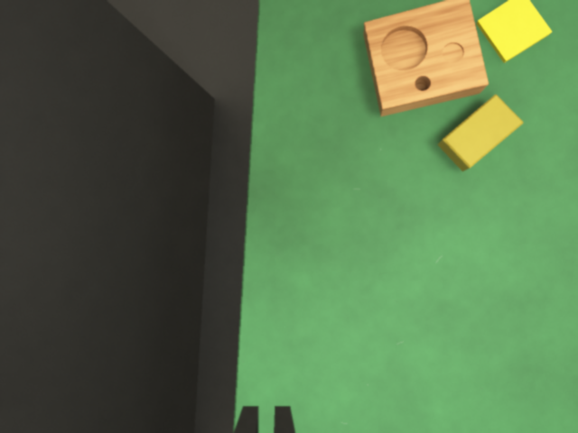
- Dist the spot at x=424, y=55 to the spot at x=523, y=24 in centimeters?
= 10
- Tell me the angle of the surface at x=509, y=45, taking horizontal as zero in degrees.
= 0
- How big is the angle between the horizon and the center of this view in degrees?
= 81
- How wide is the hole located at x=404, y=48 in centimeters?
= 4
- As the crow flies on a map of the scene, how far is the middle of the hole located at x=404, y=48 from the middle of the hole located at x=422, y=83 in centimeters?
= 4
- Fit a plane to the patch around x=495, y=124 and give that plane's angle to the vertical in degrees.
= 90
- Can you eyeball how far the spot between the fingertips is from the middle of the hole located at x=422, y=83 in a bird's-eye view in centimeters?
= 23
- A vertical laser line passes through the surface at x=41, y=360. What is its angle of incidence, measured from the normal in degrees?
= 90
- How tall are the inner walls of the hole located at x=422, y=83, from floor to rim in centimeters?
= 2
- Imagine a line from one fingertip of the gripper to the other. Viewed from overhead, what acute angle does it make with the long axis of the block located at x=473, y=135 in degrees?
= 42
